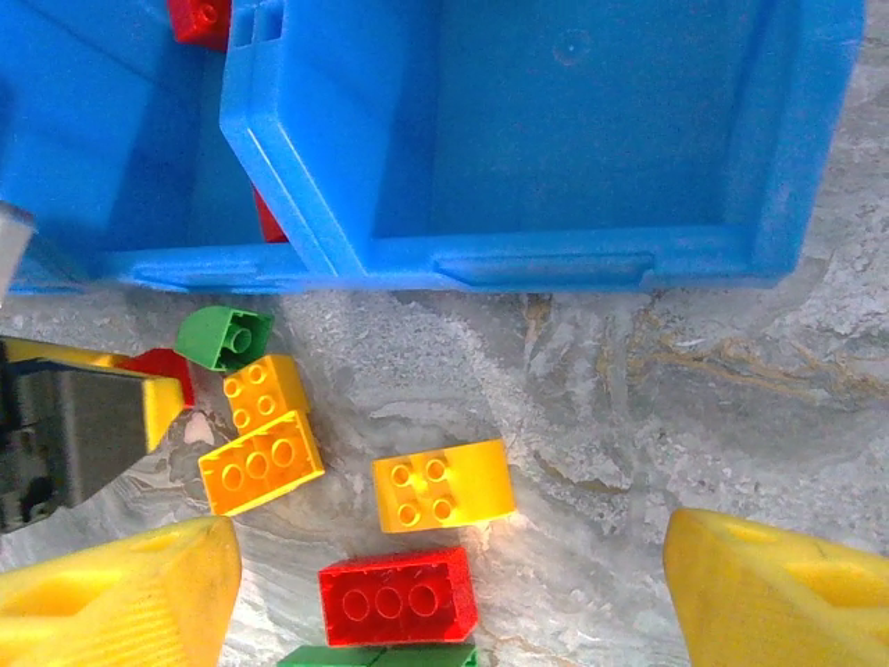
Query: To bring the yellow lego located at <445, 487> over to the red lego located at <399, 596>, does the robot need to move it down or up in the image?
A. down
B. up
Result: A
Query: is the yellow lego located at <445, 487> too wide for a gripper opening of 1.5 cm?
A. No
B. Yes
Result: B
